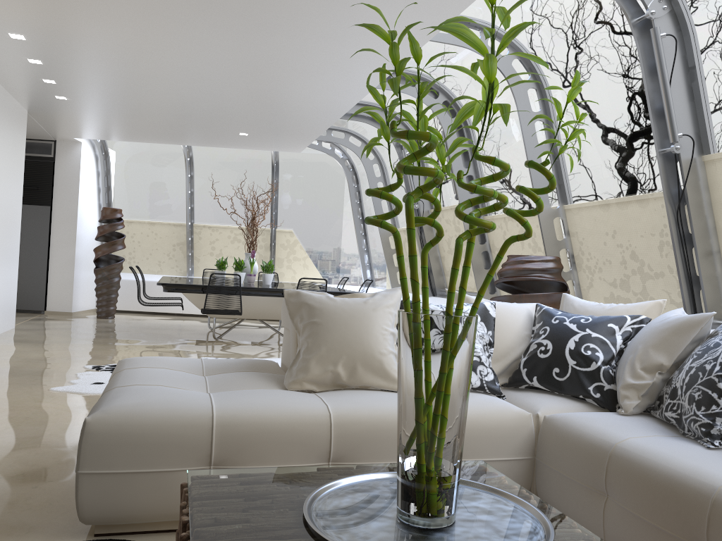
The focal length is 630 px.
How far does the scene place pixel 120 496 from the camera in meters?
2.25

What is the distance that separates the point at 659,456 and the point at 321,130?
23.0ft

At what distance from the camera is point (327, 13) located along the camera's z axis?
4583mm

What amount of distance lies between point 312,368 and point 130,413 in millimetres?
844

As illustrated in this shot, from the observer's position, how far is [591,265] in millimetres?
5506

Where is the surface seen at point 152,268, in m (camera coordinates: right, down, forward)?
(-3.96, -0.03, 11.90)

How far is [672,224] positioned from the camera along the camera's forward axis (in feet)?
13.8

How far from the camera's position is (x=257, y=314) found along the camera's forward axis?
8136mm

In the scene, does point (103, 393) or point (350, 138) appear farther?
point (350, 138)

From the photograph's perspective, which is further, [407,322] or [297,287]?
[297,287]

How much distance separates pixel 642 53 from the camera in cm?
410

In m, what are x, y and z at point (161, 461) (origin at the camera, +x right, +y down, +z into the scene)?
(-0.73, 0.70, 2.28)

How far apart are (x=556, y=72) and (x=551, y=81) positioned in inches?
4.7

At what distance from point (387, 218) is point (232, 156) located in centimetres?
1011

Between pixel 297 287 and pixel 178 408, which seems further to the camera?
pixel 297 287

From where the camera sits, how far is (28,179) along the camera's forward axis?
1040 centimetres

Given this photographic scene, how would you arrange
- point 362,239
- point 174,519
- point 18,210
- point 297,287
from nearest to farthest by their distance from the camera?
1. point 174,519
2. point 297,287
3. point 18,210
4. point 362,239

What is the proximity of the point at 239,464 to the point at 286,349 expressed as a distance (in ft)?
4.07

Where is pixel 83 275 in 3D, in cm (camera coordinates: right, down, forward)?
(-480, 8, 1081)

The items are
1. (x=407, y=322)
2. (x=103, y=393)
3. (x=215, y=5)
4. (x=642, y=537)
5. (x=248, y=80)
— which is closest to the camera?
(x=407, y=322)

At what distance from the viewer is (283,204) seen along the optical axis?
1167cm

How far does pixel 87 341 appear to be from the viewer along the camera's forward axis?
746cm

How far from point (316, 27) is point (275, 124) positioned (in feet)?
11.5
